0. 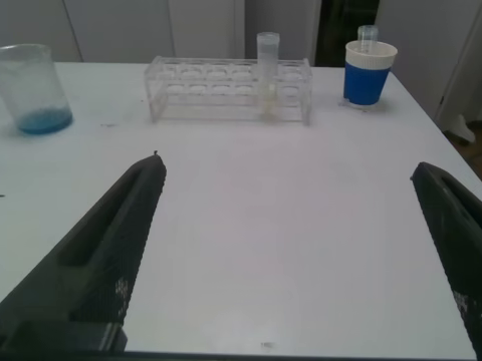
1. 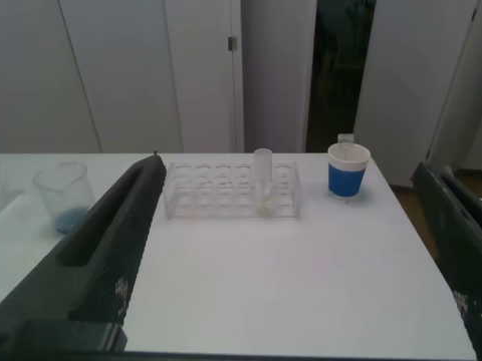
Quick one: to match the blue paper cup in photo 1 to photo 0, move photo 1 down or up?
Up.
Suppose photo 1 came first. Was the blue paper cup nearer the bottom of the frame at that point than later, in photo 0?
Yes.
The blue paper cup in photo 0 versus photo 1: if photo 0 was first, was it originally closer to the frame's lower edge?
No.
